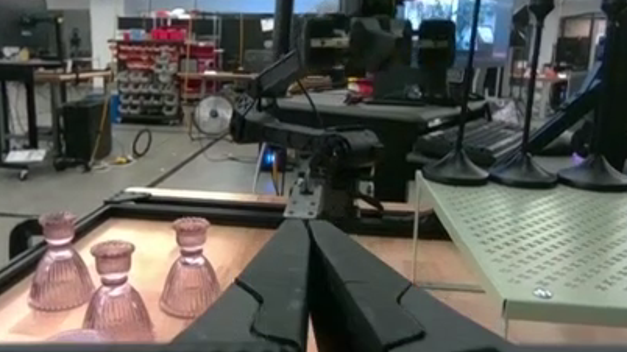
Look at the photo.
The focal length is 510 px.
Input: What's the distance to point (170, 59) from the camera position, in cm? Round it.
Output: 458 centimetres
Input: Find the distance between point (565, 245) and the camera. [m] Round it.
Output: 0.37 metres
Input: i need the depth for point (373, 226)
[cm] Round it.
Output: 74 centimetres
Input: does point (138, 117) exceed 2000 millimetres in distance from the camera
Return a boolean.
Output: True
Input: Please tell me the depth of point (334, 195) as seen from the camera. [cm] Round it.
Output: 68 centimetres
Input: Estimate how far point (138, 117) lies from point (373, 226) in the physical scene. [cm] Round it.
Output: 439 centimetres
